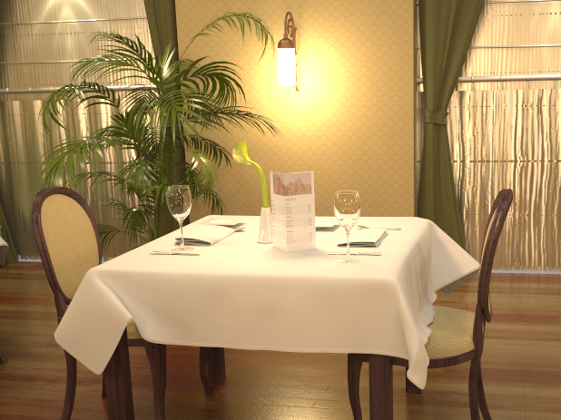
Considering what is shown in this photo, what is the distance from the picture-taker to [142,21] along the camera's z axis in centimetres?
608

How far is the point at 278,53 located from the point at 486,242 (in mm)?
2839

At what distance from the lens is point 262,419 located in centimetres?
324

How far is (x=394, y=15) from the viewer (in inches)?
210

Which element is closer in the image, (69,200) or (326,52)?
(69,200)

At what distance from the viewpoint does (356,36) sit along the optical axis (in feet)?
17.8

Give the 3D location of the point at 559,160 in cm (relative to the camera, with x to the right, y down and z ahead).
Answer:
(189, -34, 536)

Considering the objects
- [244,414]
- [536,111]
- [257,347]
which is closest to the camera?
[257,347]

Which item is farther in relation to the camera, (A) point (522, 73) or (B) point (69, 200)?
(A) point (522, 73)

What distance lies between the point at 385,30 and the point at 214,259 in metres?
3.10

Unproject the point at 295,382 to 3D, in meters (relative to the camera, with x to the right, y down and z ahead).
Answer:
(0.07, 0.79, 3.63)

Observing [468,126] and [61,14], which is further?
[61,14]

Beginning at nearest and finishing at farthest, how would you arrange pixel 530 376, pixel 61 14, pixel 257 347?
pixel 257 347, pixel 530 376, pixel 61 14

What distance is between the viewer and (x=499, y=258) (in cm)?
556

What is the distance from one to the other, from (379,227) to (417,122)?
2501mm

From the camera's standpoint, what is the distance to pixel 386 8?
17.6 feet

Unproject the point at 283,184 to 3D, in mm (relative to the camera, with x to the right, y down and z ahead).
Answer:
(12, -87, 2792)

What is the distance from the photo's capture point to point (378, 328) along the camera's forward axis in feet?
7.99

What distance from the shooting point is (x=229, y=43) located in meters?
5.68

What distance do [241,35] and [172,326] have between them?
3.42 metres

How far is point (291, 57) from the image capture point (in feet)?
17.3

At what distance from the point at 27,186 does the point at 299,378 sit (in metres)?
3.63

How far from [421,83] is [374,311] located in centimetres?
344
